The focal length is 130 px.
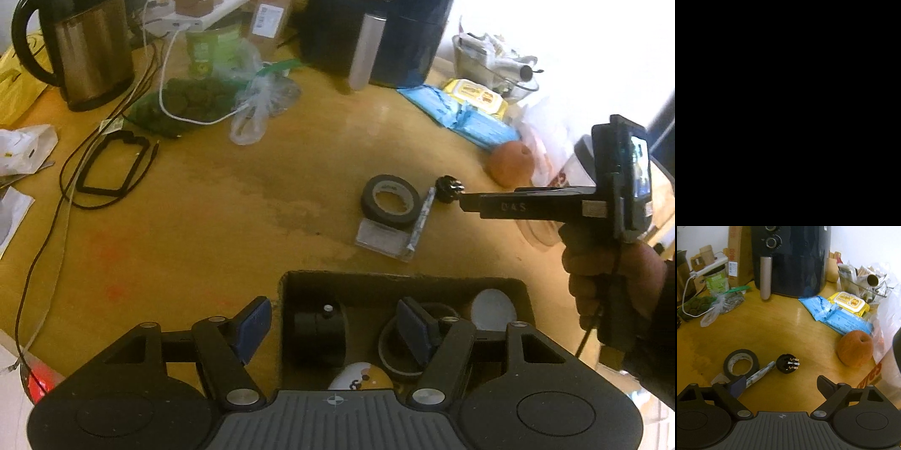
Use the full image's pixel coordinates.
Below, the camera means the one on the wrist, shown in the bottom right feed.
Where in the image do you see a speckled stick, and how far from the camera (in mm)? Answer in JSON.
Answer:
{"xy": [760, 374], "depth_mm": 225}

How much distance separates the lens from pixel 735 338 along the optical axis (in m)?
0.305

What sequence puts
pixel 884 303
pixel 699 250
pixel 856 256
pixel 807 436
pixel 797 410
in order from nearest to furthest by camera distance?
pixel 807 436, pixel 797 410, pixel 884 303, pixel 699 250, pixel 856 256

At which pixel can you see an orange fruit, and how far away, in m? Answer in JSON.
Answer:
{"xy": [855, 348], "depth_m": 0.222}

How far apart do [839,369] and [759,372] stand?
16.5 centimetres

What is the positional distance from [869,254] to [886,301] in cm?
42.6

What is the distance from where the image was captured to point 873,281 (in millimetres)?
239

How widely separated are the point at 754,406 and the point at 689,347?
24.6 cm

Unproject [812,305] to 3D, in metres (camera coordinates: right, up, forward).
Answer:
(0.069, 0.096, 0.374)

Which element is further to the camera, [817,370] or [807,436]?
[817,370]

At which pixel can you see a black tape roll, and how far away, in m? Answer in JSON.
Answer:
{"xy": [740, 362], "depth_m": 0.259}

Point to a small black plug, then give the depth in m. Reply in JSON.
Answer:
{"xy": [787, 363], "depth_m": 0.238}

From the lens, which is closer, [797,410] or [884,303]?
[797,410]

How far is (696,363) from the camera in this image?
0.249m

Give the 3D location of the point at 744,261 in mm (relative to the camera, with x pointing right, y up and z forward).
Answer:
(-160, 290, 401)

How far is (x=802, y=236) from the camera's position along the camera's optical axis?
269 millimetres

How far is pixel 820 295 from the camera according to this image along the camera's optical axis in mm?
452

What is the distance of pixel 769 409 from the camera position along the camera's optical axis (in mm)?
199

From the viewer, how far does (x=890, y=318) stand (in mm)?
189

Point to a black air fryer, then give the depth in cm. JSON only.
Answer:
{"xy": [790, 260], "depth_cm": 32.7}

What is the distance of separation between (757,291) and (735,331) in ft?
0.706

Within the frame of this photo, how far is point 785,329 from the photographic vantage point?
32.7 cm
